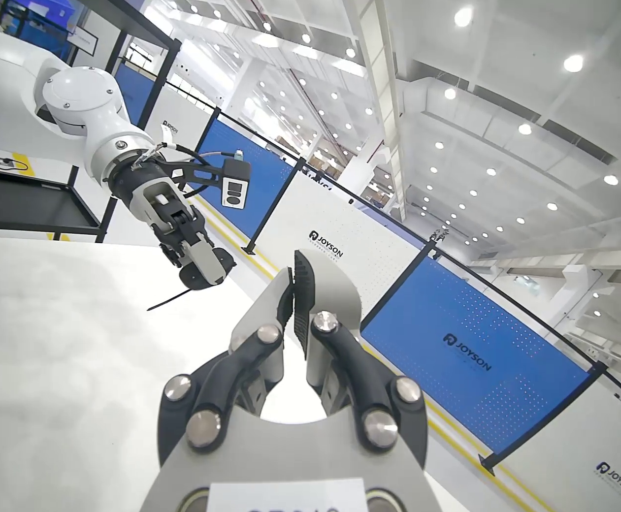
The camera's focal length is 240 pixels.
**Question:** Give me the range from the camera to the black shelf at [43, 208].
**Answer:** The camera is 69.1 cm from the black shelf at [43, 208].

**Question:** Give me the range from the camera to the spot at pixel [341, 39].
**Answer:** The camera is 416.0 cm from the spot at pixel [341, 39].

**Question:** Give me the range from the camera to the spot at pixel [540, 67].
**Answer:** The camera is 292.4 cm from the spot at pixel [540, 67].

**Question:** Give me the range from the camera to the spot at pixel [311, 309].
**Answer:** The camera is 9.6 cm from the spot at pixel [311, 309].

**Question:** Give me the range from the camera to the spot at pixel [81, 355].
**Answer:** The camera is 29.5 cm from the spot at pixel [81, 355].

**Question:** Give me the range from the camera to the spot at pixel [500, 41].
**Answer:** The camera is 295.1 cm from the spot at pixel [500, 41].

